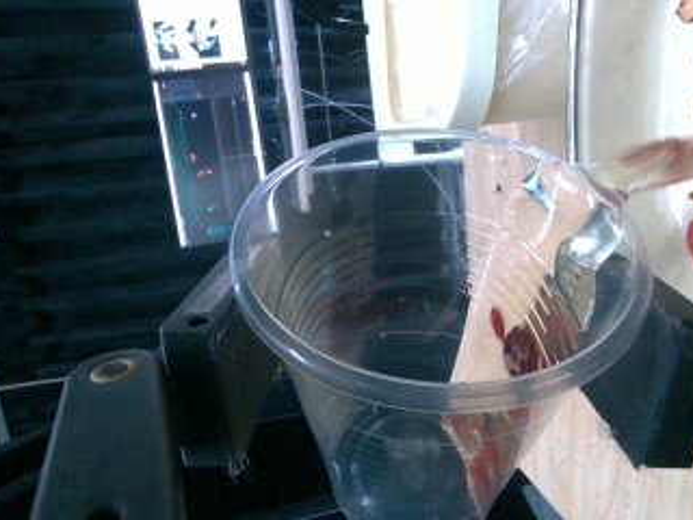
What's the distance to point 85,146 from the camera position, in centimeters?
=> approx. 205.8 cm
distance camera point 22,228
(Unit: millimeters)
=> approx. 2122 mm
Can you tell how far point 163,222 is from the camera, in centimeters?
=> approx. 212.9 cm
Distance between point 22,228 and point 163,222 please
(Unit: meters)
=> approx. 0.595 m
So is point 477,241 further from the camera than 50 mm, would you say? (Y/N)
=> Y
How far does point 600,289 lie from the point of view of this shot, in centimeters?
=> approx. 8.6 cm
